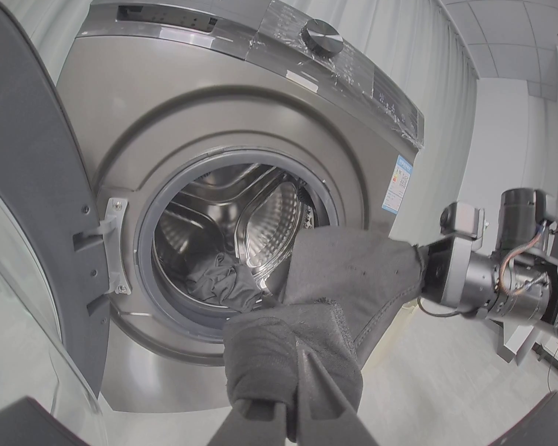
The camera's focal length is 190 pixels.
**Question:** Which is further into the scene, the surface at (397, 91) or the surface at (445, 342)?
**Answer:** Of the surface at (397, 91) and the surface at (445, 342), the camera is farther from the surface at (445, 342).

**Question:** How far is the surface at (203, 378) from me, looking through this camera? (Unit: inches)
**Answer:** Measured from the camera, the surface at (203, 378) is 11.9 inches away.

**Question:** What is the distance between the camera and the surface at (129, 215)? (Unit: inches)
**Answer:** The surface at (129, 215) sits 7.6 inches from the camera.

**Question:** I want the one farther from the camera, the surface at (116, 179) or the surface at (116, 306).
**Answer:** Of the surface at (116, 179) and the surface at (116, 306), the one sitting further away is the surface at (116, 306).

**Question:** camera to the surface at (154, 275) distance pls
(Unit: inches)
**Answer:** Along the camera's viewing axis, the surface at (154, 275) is 9.0 inches out.

